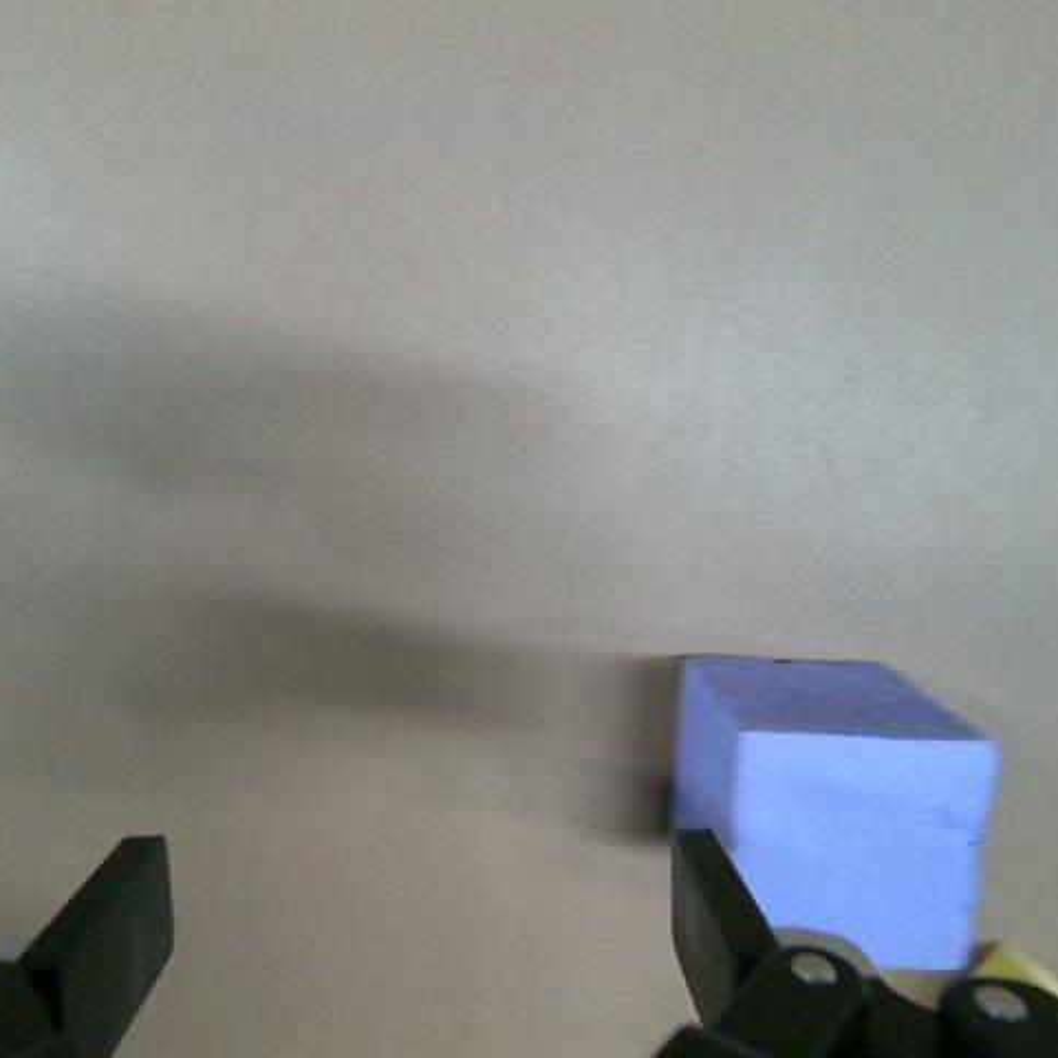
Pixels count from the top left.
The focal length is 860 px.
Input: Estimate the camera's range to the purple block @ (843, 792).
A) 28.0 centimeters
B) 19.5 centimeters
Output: B
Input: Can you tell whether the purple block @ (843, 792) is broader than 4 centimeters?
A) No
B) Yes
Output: B
